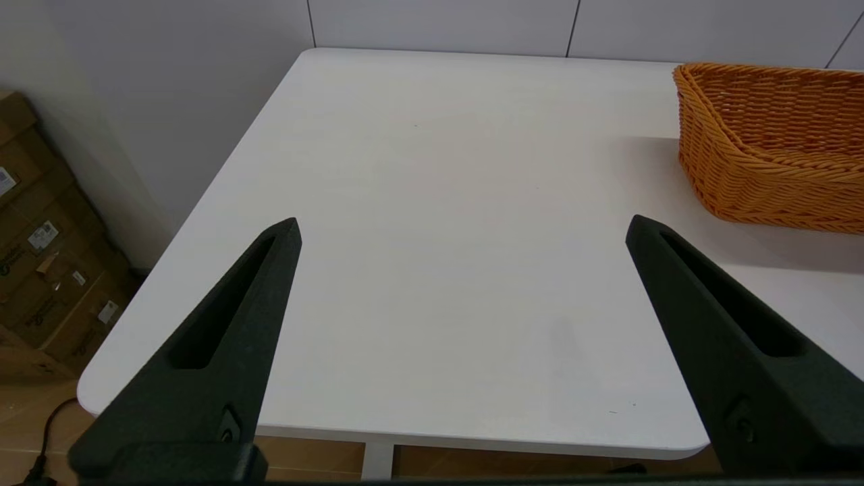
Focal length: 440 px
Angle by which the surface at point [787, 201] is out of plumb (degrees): 15°
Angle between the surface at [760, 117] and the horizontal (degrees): 83°
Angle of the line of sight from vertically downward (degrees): 45°
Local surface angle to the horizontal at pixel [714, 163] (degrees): 65°
